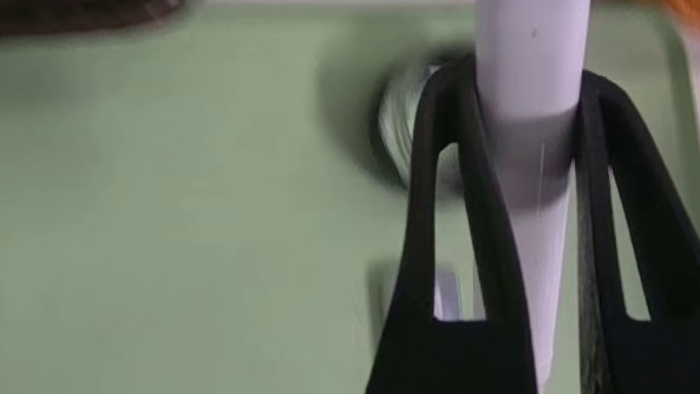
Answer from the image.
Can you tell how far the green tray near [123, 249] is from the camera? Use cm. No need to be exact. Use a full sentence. The z-distance from the camera to the green tray near [123, 249] is 32 centimetres.
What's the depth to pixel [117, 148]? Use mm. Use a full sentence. The distance between the lens and pixel [117, 148] is 325 millimetres.
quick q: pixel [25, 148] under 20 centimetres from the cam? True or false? false
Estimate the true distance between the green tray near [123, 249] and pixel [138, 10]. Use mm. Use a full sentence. The green tray near [123, 249] and pixel [138, 10] are 111 millimetres apart.
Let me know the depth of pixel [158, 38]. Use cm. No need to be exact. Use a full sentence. Pixel [158, 38] sits 33 centimetres from the camera.
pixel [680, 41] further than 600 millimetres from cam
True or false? false
